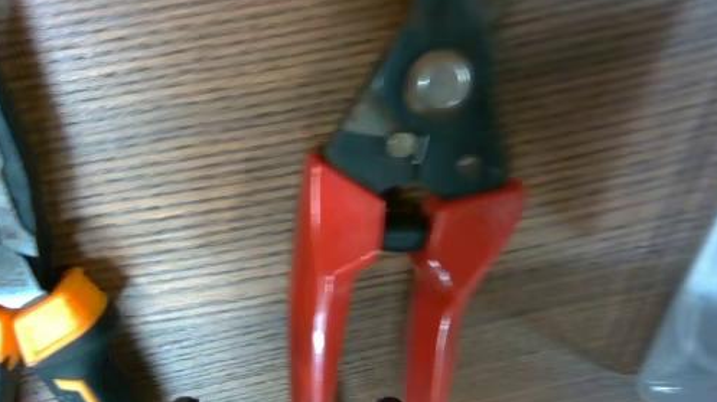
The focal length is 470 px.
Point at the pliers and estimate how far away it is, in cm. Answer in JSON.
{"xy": [411, 192], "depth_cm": 10.7}
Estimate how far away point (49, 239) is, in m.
0.109
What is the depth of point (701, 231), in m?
0.129
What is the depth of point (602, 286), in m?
0.135
